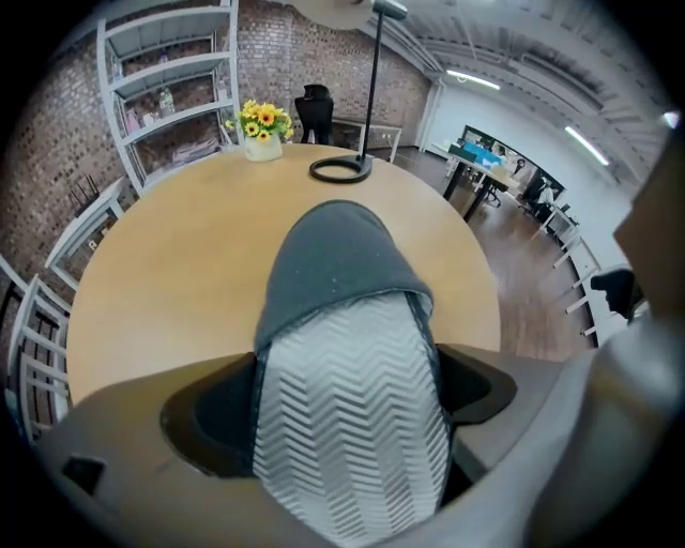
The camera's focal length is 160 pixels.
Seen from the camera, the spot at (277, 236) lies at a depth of 28 cm.
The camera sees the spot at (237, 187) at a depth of 38 cm.
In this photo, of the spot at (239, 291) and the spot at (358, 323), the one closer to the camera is the spot at (358, 323).
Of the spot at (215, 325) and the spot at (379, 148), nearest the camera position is the spot at (215, 325).
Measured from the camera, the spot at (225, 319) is 18 cm away.
